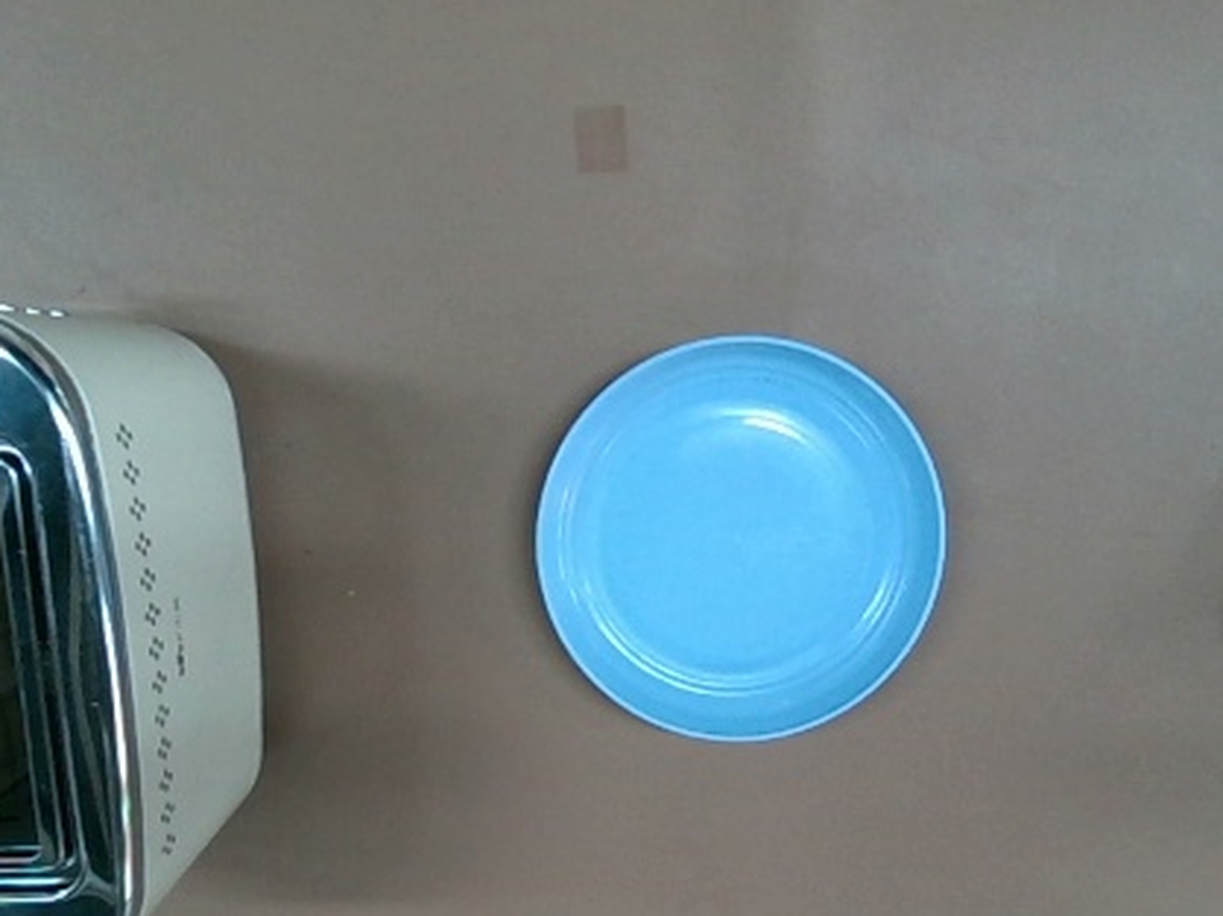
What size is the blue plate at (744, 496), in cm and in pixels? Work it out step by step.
Real size ≈ 19.8 cm
Opposite edges: (536, 538), (943, 538)
Size in pixels = 943 - 536 = 407 px
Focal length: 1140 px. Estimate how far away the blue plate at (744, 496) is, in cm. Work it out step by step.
Depth = focal length · real size / size in pixels = 1140 · 19.8 / 407 = 55.5 cm
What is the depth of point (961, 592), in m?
0.581
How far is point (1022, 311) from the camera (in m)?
0.552
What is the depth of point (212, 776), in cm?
48.9
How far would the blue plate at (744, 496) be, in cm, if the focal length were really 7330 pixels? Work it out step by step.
Depth = focal length · real size / size in pixels = 7330 · 19.8 / 407 = 356.6 cm
